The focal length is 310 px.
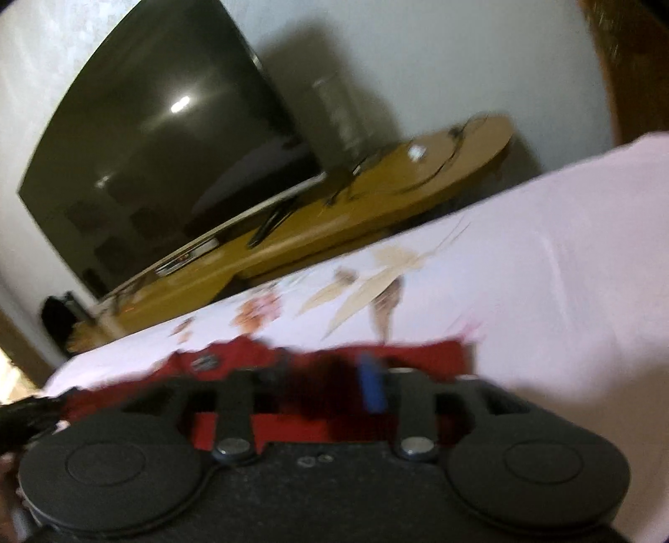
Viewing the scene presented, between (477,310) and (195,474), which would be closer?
(195,474)

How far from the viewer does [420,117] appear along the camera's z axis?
819mm

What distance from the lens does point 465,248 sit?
246mm

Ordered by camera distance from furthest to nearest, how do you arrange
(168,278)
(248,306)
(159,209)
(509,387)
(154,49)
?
(168,278), (159,209), (154,49), (248,306), (509,387)

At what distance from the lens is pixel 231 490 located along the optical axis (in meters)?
0.04

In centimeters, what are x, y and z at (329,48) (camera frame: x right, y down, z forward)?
(0.3, -68.8, 71.8)

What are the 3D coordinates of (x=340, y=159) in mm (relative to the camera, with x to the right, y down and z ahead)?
(33, -340, 798)

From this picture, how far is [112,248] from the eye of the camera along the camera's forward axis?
0.95 m

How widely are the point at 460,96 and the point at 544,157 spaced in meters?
0.36

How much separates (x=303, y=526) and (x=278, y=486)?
0.01m

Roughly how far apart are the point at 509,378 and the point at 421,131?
2.934ft

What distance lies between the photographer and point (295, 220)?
0.76 m

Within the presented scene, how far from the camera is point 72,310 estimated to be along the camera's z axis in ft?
3.41

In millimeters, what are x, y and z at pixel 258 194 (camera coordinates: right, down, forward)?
(-180, -237, 779)

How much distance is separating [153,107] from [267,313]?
0.70 metres

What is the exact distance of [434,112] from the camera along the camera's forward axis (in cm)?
80.2

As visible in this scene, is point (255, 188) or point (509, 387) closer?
point (509, 387)

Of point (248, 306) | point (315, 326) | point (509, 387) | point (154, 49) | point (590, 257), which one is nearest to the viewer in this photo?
point (509, 387)

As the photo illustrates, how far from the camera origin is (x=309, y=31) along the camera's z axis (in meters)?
0.69

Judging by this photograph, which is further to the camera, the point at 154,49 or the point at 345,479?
the point at 154,49

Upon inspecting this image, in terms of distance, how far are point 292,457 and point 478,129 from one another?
34.98 inches

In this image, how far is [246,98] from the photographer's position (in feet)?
2.02

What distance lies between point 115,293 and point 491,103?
1562 millimetres
